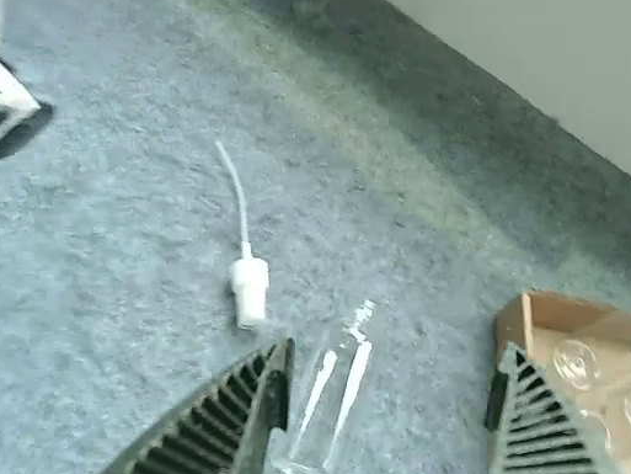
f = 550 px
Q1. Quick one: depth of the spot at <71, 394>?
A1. 12.0 in

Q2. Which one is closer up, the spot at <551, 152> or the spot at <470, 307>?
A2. the spot at <470, 307>

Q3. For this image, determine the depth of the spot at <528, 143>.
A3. 18.7 in

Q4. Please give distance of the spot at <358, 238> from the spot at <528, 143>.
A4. 7.6 in

